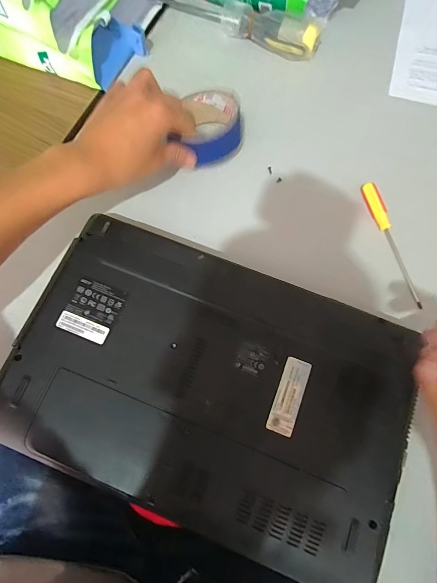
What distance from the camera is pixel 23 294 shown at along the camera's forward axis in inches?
13.07

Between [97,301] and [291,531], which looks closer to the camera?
[291,531]

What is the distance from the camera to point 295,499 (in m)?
0.248

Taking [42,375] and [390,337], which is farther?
[390,337]

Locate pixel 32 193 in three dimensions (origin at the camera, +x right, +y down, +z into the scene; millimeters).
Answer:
(-150, -77, 252)

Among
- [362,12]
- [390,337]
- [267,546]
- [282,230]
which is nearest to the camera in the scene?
[267,546]

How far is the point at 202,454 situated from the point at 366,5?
2.241 feet

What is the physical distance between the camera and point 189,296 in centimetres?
31.1

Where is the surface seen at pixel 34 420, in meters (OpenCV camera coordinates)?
(-0.165, 0.116, 0.256)

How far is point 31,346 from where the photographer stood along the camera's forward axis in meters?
0.276

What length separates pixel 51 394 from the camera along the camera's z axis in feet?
0.872

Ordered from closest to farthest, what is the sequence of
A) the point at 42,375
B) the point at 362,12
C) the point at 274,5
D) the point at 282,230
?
the point at 42,375 < the point at 282,230 < the point at 274,5 < the point at 362,12

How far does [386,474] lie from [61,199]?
14.55 inches

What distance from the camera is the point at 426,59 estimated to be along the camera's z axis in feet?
1.640

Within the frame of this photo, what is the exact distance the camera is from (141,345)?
0.286 m

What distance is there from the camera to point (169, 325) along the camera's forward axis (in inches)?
11.76

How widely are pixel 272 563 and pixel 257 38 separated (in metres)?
0.631

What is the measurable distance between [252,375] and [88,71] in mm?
436

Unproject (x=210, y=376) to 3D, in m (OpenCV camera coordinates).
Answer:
(-0.008, 0.080, 0.279)

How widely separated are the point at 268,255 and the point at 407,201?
0.267 m

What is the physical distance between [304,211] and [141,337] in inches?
9.69

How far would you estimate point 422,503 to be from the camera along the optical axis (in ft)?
0.954

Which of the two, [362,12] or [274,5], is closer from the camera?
[274,5]
